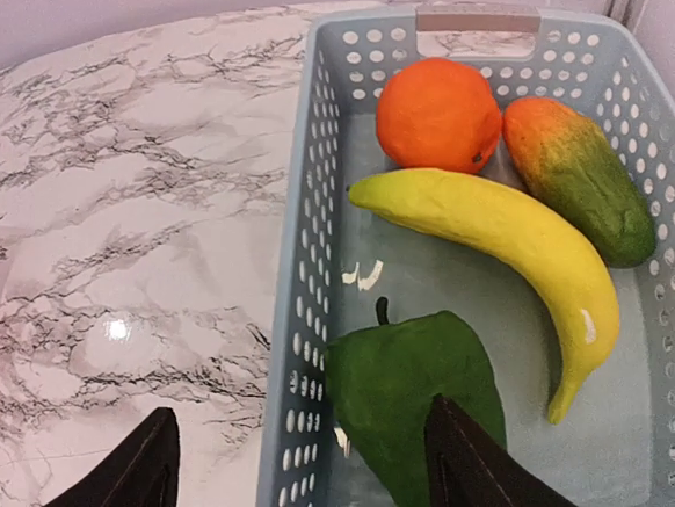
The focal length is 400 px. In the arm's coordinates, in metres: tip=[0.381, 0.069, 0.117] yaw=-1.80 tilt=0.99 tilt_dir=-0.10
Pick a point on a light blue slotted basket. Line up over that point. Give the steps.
Light blue slotted basket: pixel (609, 455)
Where the gripper would land: (340, 430)
Offset right in the picture: about 0.147 m
Offset up in the picture: about -0.040 m
Picture right, in the arm's axes = (cos(yaw), sin(yaw)) = (cos(-1.80), sin(-1.80)) = (-0.227, -0.974)
Picture up, in the arm's axes = (-sin(yaw), cos(yaw)) = (0.974, -0.227)
Move = offset right * picture right + offset up * picture up = 0.147 * (-0.227, -0.974) + (-0.040) * (0.974, -0.227) = (-0.072, -0.134) m
Target = tip + move = (0.381, 0.069) + (-0.072, -0.134) = (0.309, -0.065) m
Distance to move = sqrt((-0.072)^2 + (-0.134)^2) = 0.152 m
Lined up already (within 0.02 m)? 0.152 >= 0.02, so no
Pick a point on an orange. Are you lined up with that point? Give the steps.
Orange: pixel (438, 118)
Where the gripper would land: (340, 430)
Offset right in the picture: about 0.066 m
Offset up in the picture: about 0.139 m
Picture right, in the arm's axes = (cos(yaw), sin(yaw)) = (cos(-1.80), sin(-1.80)) = (-0.227, -0.974)
Picture up, in the arm's axes = (-sin(yaw), cos(yaw)) = (0.974, -0.227)
Move = offset right * picture right + offset up * picture up = 0.066 * (-0.227, -0.974) + 0.139 * (0.974, -0.227) = (0.120, -0.096) m
Target = tip + move = (0.381, 0.069) + (0.120, -0.096) = (0.501, -0.027) m
Distance to move = sqrt(0.120^2 + (-0.096)^2) = 0.154 m
Lined up (within 0.02 m)? 0.154 >= 0.02, so no
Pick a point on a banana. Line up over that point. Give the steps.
Banana: pixel (474, 211)
Where the gripper would land: (340, 430)
Offset right in the picture: about 0.071 m
Offset up in the picture: about 0.083 m
Picture right, in the arm's axes = (cos(yaw), sin(yaw)) = (cos(-1.80), sin(-1.80)) = (-0.227, -0.974)
Picture up, in the arm's axes = (-sin(yaw), cos(yaw)) = (0.974, -0.227)
Move = offset right * picture right + offset up * picture up = 0.071 * (-0.227, -0.974) + 0.083 * (0.974, -0.227) = (0.065, -0.088) m
Target = tip + move = (0.381, 0.069) + (0.065, -0.088) = (0.446, -0.019) m
Distance to move = sqrt(0.065^2 + (-0.088)^2) = 0.109 m
Lined up already (within 0.02 m)? 0.109 >= 0.02, so no
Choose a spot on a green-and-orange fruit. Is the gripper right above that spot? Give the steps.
Green-and-orange fruit: pixel (571, 169)
Where the gripper would land: (340, 430)
Offset right in the picture: about 0.135 m
Offset up in the picture: about 0.108 m
Picture right, in the arm's axes = (cos(yaw), sin(yaw)) = (cos(-1.80), sin(-1.80)) = (-0.227, -0.974)
Picture up, in the arm's axes = (-sin(yaw), cos(yaw)) = (0.974, -0.227)
Move = offset right * picture right + offset up * picture up = 0.135 * (-0.227, -0.974) + 0.108 * (0.974, -0.227) = (0.075, -0.156) m
Target = tip + move = (0.381, 0.069) + (0.075, -0.156) = (0.456, -0.087) m
Distance to move = sqrt(0.075^2 + (-0.156)^2) = 0.173 m
Lined up (within 0.02 m)? 0.173 >= 0.02, so no
